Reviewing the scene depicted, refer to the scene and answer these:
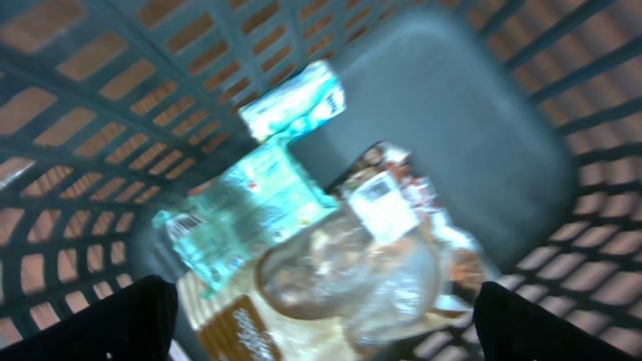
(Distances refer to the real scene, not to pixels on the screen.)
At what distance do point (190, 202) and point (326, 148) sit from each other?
0.12 metres

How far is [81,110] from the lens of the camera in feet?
0.49

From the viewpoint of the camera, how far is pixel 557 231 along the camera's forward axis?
10.46 inches

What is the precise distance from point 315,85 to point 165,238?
0.18m

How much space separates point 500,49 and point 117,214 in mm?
335

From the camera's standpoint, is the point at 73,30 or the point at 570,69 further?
the point at 570,69

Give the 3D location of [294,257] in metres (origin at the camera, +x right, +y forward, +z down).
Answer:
(-0.022, 0.255, 0.059)

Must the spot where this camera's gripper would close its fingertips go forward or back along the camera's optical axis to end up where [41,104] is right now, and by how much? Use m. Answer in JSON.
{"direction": "forward", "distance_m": 0.038}

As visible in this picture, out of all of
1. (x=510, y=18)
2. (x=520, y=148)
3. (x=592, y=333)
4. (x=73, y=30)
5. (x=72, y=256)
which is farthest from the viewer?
(x=520, y=148)

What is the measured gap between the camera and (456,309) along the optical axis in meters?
0.24

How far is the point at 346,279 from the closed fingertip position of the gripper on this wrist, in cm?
15.5

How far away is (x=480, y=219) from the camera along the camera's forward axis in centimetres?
28.4

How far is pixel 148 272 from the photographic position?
0.914 feet

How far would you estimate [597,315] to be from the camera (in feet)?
0.62

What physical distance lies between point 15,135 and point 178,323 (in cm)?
19.3

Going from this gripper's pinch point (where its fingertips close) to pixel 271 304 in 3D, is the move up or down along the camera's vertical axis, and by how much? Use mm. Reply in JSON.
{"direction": "down", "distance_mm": 59}

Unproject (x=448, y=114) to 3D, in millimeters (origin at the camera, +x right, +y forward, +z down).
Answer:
(114, 292, -60)

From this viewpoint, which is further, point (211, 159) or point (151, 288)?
point (211, 159)

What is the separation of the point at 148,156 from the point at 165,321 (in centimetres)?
15.5

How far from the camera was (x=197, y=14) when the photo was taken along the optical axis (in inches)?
5.76

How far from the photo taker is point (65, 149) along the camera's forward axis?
163 millimetres

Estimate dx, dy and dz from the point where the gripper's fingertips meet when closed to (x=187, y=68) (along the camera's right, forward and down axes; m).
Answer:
(-0.071, 0.077, -0.094)

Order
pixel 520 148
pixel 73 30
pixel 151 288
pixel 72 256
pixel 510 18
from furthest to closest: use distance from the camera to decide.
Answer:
pixel 520 148 > pixel 510 18 > pixel 72 256 > pixel 73 30 > pixel 151 288

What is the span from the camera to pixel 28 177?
16.1 centimetres

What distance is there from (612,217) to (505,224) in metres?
0.07

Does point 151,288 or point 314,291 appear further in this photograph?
point 314,291

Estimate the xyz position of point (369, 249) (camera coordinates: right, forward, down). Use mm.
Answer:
(36, 248, 51)
